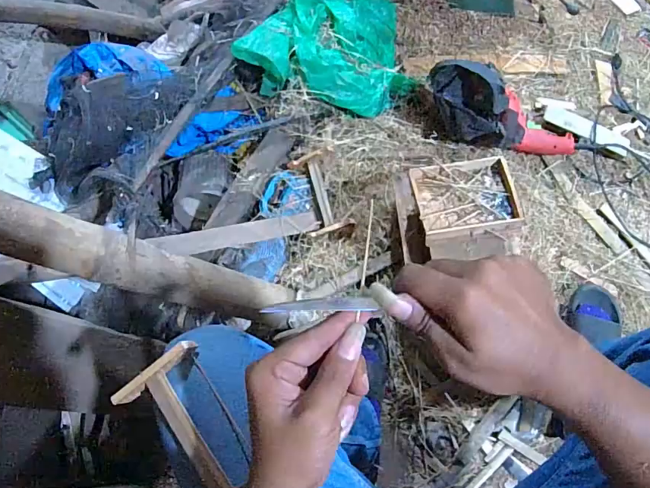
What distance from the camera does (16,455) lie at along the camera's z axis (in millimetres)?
672

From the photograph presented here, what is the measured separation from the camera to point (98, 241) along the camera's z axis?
59.5 centimetres

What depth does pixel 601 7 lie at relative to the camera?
99.5cm

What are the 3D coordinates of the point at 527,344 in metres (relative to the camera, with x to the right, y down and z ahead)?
(0.131, 0.061, 0.275)

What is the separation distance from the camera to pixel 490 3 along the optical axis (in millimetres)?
961

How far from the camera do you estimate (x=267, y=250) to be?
949mm

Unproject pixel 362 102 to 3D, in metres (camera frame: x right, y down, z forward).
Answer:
(0.080, -0.290, 0.927)

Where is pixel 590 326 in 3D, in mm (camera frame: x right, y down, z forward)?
(489, 137, 749)

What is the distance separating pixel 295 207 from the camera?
95.1 cm

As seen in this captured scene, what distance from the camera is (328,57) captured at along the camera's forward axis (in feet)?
2.990

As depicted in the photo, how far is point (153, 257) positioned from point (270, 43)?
520mm

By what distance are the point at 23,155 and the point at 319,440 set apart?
92.6 cm

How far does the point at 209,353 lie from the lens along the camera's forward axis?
1.395ft

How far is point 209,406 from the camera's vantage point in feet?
1.278
